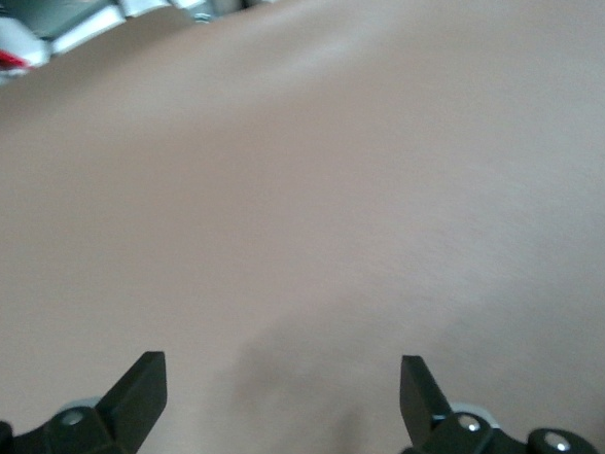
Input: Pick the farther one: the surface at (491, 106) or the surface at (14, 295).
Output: the surface at (491, 106)
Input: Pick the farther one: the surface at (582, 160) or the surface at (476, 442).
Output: the surface at (582, 160)
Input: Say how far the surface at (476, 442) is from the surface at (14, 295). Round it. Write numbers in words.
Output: twenty-four centimetres
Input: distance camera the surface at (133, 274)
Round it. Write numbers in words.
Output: twenty-three centimetres
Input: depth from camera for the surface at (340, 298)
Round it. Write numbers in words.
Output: twenty-two centimetres
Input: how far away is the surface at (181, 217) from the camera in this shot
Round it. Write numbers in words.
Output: twenty-four centimetres
